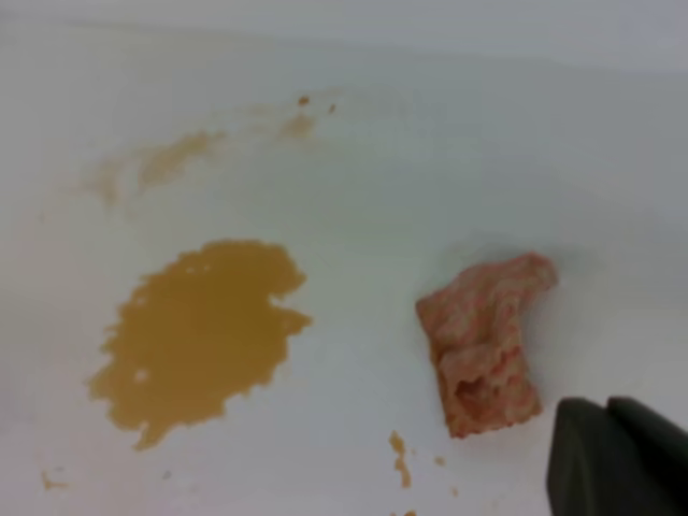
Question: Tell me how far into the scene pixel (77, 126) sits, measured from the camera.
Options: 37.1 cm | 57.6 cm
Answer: 57.6 cm

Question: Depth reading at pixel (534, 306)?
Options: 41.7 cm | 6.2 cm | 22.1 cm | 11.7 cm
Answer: 41.7 cm

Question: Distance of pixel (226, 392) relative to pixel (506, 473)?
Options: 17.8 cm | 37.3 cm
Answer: 17.8 cm

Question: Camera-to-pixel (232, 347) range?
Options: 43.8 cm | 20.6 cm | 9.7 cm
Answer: 43.8 cm

